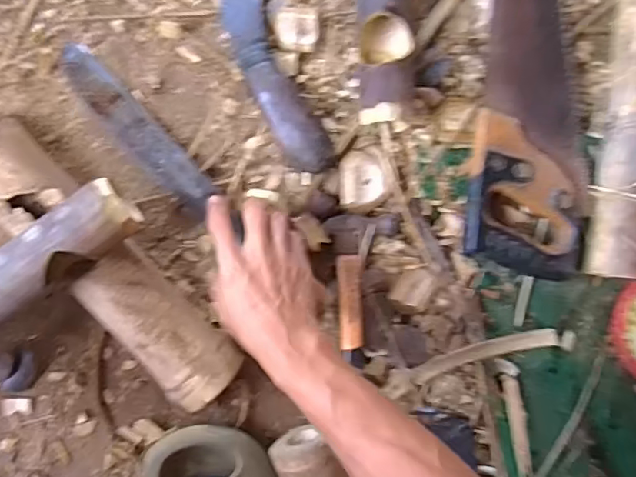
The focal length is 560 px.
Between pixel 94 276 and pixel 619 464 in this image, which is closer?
pixel 94 276

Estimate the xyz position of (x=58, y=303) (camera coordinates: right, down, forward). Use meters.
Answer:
(-0.246, 0.061, 0.502)

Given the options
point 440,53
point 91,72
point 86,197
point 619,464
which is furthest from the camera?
point 619,464

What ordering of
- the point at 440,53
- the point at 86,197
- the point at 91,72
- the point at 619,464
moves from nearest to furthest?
1. the point at 86,197
2. the point at 91,72
3. the point at 440,53
4. the point at 619,464

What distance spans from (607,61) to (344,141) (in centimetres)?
29.2

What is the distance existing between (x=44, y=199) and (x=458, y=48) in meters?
0.421

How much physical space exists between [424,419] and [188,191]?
33.9 centimetres

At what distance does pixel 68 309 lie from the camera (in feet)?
1.655

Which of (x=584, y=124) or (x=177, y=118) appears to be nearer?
(x=177, y=118)

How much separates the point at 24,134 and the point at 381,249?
35.2 centimetres

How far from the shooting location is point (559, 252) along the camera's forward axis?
567mm

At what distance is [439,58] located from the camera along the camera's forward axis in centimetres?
56.2

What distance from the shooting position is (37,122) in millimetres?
497

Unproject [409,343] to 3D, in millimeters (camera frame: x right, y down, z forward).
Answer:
(88, 105, 567)

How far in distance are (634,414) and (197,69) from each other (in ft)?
1.938

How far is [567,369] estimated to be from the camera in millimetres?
594

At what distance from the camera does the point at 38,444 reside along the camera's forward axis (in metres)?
0.502

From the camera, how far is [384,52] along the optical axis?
21.00 inches

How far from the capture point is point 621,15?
597 mm

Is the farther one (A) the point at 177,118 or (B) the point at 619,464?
(B) the point at 619,464

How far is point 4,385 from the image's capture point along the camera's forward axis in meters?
0.489

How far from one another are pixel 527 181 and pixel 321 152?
208 mm

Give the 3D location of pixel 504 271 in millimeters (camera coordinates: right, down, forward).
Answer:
(187, 33, 591)
